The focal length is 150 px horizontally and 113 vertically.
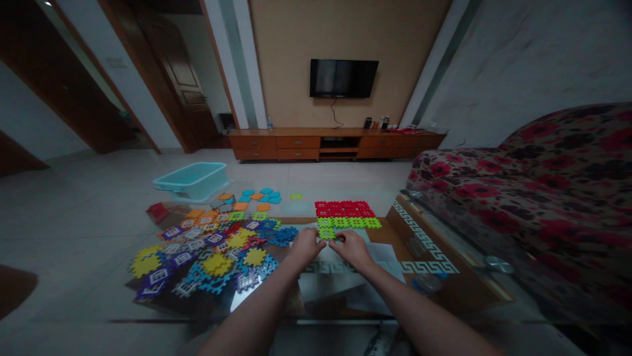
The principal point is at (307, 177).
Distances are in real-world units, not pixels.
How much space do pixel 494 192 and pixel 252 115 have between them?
7.448 ft

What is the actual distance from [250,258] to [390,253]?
672 mm

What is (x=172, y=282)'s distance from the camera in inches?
15.54

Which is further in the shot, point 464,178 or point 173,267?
point 464,178

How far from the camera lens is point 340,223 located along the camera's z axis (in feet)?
1.766

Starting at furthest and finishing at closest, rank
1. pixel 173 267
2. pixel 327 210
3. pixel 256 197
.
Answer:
1. pixel 256 197
2. pixel 327 210
3. pixel 173 267

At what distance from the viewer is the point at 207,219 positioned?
1.849ft

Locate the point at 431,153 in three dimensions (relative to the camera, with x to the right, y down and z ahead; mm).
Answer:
(854, -215, 1052)

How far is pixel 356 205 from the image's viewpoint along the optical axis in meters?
0.630

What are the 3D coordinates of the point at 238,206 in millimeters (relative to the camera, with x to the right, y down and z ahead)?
(-287, 158, 630)

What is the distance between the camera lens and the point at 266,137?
175.8cm

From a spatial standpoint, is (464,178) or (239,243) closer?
(239,243)

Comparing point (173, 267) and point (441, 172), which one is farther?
point (441, 172)

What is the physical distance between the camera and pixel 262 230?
1.670 feet

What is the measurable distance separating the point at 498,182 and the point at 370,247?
0.871m

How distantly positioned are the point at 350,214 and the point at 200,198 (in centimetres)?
64.1

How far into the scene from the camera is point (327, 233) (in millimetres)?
498

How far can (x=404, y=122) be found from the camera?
2125mm

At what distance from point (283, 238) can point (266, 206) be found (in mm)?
205

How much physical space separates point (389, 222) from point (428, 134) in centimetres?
166.2

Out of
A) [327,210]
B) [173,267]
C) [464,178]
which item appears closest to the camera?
[173,267]

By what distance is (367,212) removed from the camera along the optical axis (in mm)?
592

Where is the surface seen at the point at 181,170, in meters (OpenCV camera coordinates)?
(-0.564, -0.039, 0.679)
